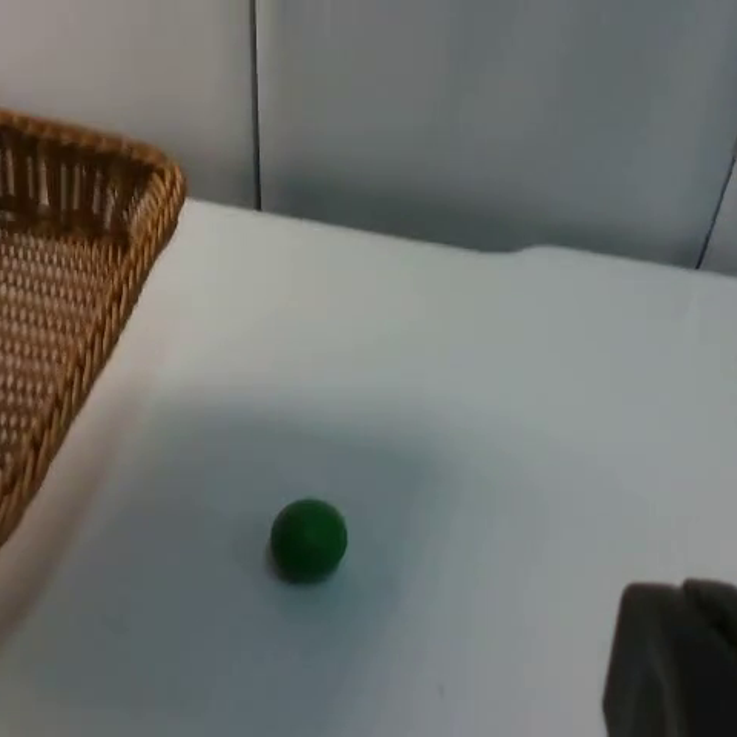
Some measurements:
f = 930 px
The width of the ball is 0.044 metres.
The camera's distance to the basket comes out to 0.595 metres.
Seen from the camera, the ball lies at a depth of 0.521 metres.
